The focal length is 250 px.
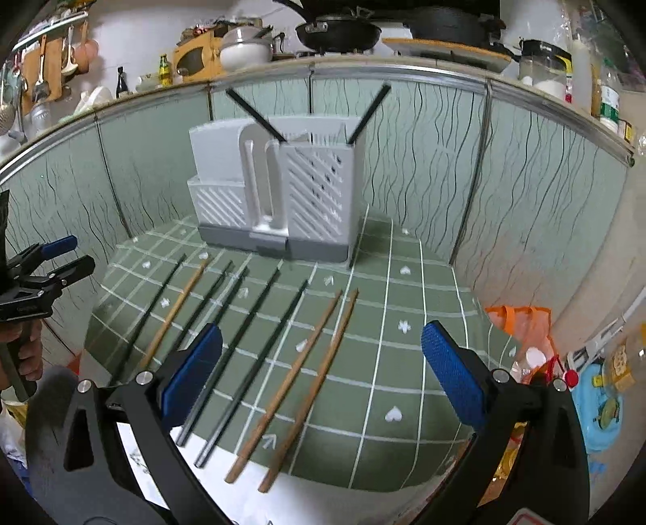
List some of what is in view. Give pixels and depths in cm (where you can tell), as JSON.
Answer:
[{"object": "orange bag", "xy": [521, 323], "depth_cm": 44.8}, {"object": "white slotted utensil holder", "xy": [279, 189], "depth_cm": 28.6}, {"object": "blue toy", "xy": [601, 411]}, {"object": "green checked mat", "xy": [387, 347], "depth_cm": 23.5}]

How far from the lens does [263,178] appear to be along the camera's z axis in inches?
11.09

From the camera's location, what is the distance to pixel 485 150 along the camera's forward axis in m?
0.418

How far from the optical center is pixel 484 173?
44.6cm

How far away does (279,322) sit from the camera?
25.9 cm

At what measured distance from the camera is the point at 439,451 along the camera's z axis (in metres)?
0.147

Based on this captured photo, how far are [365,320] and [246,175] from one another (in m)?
0.221

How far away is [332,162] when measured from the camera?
0.795 ft

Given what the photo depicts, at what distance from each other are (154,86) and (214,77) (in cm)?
54.9

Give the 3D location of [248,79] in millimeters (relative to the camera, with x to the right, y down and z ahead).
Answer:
(-230, -571, 619)

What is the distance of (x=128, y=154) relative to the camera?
557mm

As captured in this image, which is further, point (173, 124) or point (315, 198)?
point (173, 124)

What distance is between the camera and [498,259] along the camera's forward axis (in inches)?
20.66

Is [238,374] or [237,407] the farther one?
[238,374]

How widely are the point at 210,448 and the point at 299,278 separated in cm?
22.5

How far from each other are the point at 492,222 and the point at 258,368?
0.580m

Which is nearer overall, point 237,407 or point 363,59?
point 237,407

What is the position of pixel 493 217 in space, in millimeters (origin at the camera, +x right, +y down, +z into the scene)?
(413, -98, 484)
